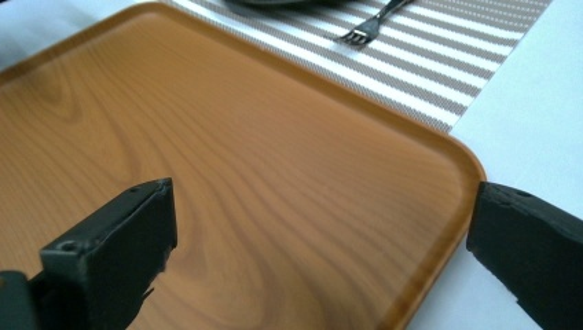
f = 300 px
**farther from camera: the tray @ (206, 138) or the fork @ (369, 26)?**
The fork is deeper.

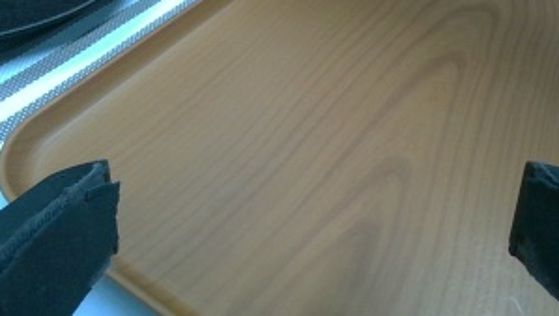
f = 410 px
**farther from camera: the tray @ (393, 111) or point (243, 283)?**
The tray @ (393, 111) is deeper.

